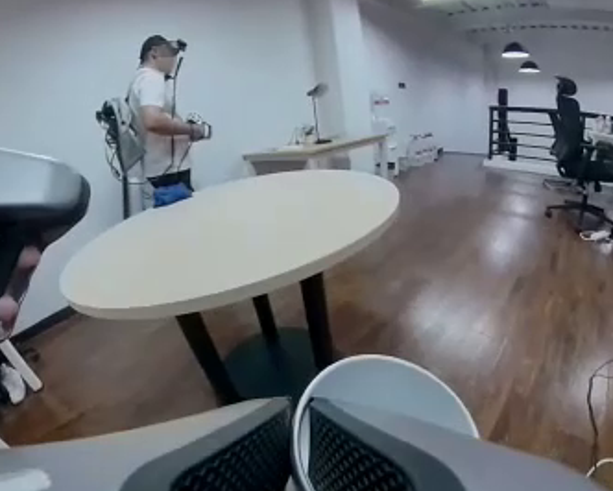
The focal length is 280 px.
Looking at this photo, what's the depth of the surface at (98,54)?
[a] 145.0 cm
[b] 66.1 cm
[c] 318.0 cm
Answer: a
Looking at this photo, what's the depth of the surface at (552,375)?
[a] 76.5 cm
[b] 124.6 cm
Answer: a
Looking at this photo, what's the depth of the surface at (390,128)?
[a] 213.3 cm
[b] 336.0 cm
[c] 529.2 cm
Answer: b
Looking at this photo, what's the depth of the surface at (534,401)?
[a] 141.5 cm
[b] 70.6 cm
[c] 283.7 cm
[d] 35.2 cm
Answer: b
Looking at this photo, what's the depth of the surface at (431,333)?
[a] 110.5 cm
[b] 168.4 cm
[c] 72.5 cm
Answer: a
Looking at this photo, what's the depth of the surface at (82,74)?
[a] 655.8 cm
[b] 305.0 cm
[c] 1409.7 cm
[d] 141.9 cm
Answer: d
